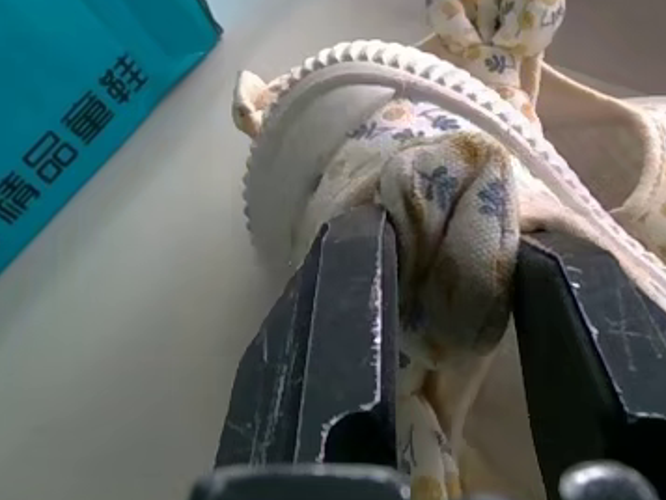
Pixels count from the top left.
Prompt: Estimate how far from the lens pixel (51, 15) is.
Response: 9.6 in.

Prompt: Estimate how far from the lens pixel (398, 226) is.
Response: 3.7 in.

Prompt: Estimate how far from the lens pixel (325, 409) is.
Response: 2.5 in.

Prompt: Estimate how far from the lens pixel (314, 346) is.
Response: 2.7 in.

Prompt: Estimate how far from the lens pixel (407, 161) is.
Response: 3.8 in.

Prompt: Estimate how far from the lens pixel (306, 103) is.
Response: 6.4 in.

